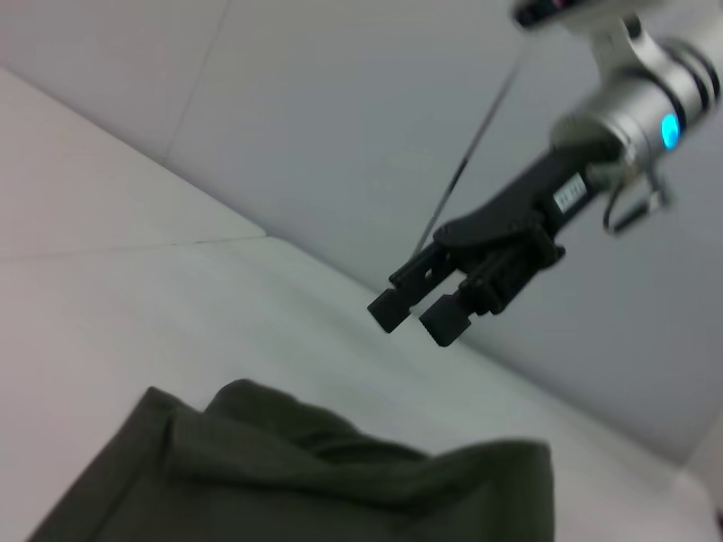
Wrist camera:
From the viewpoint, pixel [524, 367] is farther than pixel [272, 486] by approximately 0.385 m.
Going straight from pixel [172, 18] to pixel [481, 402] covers 0.583 m.
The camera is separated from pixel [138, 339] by 0.474 m.
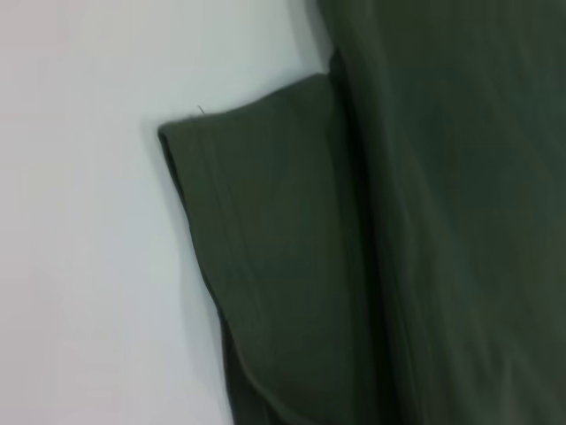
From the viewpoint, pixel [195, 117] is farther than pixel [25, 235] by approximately 0.035 m.
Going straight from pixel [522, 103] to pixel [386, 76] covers 0.093 m.
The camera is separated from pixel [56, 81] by 0.195 m.
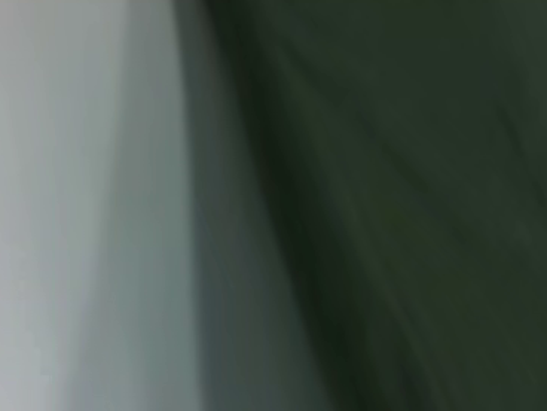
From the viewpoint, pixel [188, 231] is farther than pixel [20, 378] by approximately 0.032 m.
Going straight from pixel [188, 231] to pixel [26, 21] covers 0.059 m.
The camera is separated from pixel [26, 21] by 0.203 m.
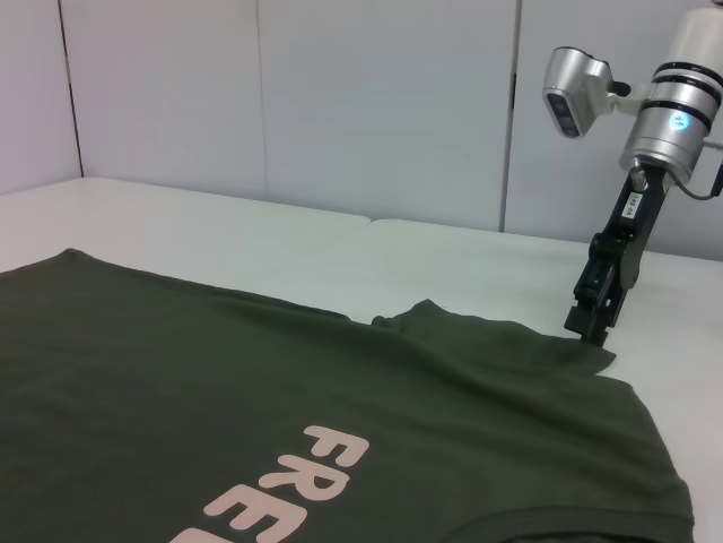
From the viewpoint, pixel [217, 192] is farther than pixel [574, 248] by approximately 0.237 m.
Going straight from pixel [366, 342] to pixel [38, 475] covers 0.253 m.
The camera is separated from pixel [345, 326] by 0.581 m.
